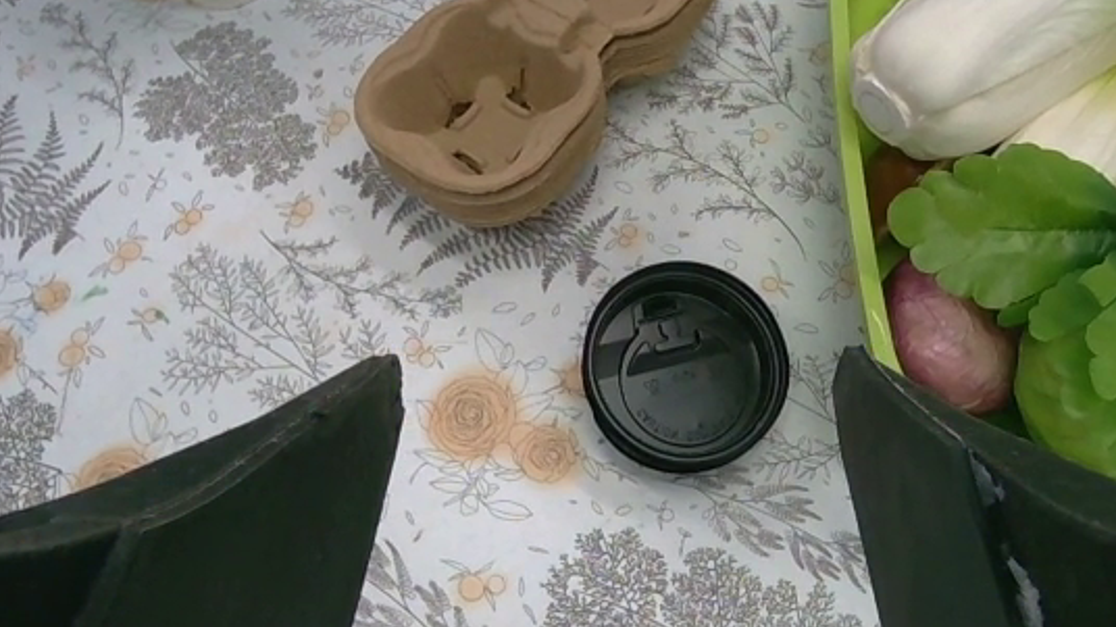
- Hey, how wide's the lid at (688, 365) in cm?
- about 9.2 centimeters
